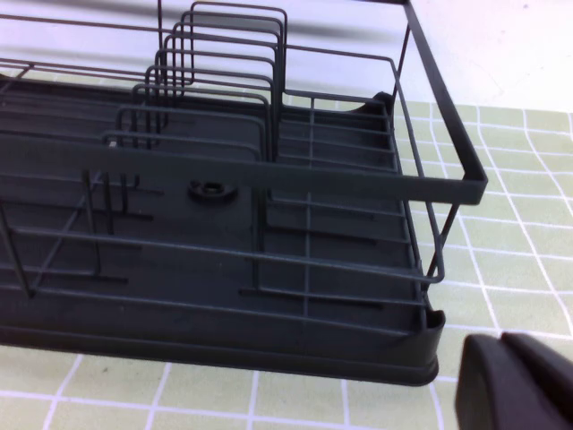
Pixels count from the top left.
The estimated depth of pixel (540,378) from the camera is 9.4 cm.
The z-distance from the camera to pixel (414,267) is 38.8 cm.
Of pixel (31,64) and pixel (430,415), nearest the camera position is pixel (430,415).
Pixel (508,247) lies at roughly 45.1 cm from the camera.
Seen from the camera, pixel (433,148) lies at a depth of 58.0 cm.
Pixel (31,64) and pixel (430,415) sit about 54.4 cm from each other.
